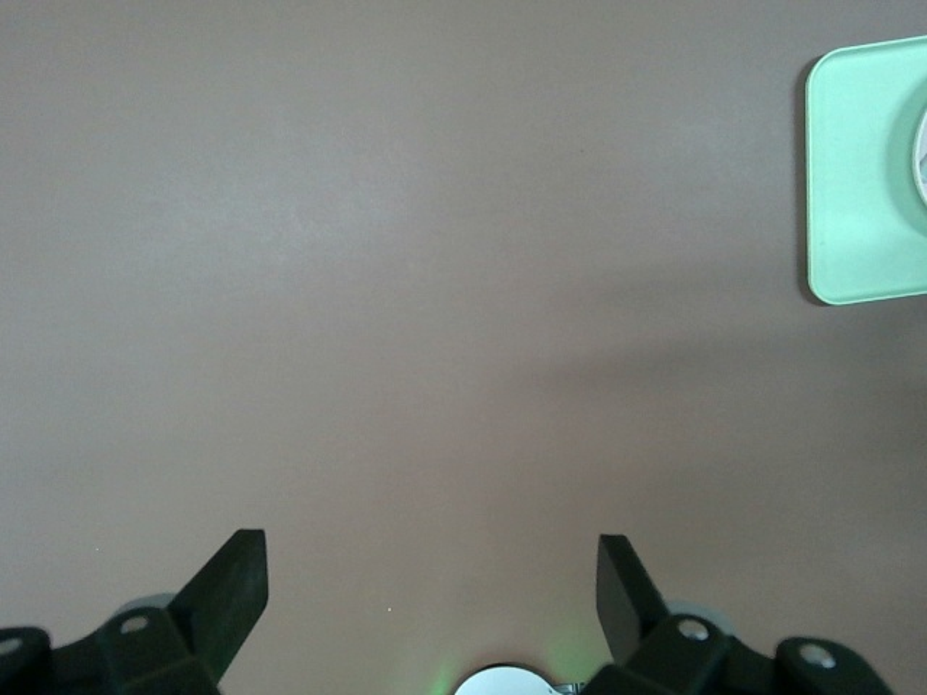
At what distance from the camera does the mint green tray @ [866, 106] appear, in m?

0.587 m.

